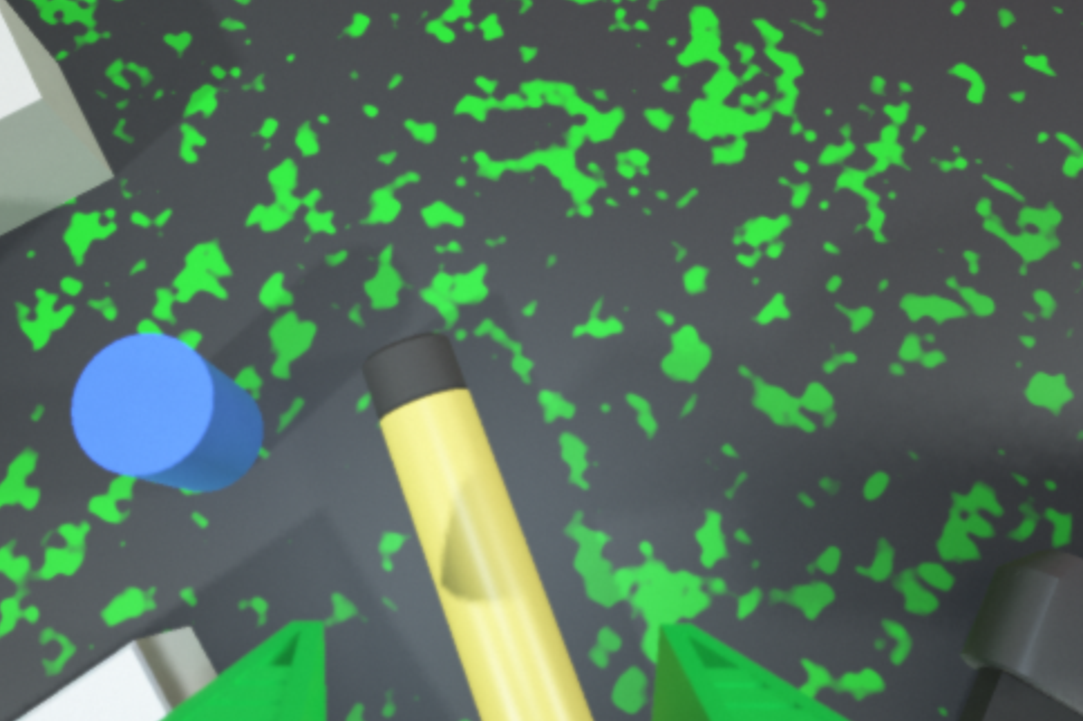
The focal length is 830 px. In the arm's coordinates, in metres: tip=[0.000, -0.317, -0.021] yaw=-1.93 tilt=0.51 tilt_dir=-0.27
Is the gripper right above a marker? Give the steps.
Marker: at (493, 598)
Where the gripper would land: (485, 655)
Error right in the image ~ 0.002 m
Error up in the image ~ 0.009 m
Image right, in the arm's axes = (cos(yaw), sin(yaw)) = (cos(-1.93), sin(-1.93)) = (-0.352, -0.936)
Image up, in the arm's axes = (-sin(yaw), cos(yaw)) = (0.936, -0.352)
Move = error right * image right + error up * image up = 0.002 * (-0.352, -0.936) + 0.009 * (0.936, -0.352) = (0.008, -0.005) m
New position = tip + move = (0.000, -0.317) + (0.008, -0.005) = (0.008, -0.322) m
Length of the move = sqrt(0.008**2 + (-0.005)**2) = 0.009 m
Lined up (within 0.02 m)? 0.009 < 0.02, so yes
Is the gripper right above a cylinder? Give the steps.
Cylinder: at (166, 415)
Where the gripper would land: (485, 655)
Error right in the image ~ -0.051 m
Error up in the image ~ 0.037 m
Image right, in the arm's axes = (cos(yaw), sin(yaw)) = (cos(-1.93), sin(-1.93)) = (-0.352, -0.936)
Image up, in the arm's axes = (-sin(yaw), cos(yaw)) = (0.936, -0.352)
Move = error right * image right + error up * image up = -0.051 * (-0.352, -0.936) + 0.037 * (0.936, -0.352) = (0.053, 0.035) m
New position = tip + move = (0.000, -0.317) + (0.053, 0.035) = (0.053, -0.282) m
Length of the move = sqrt(0.053**2 + 0.035**2) = 0.064 m
Lined up (within 0.02 m)? 0.064 >= 0.02, so no
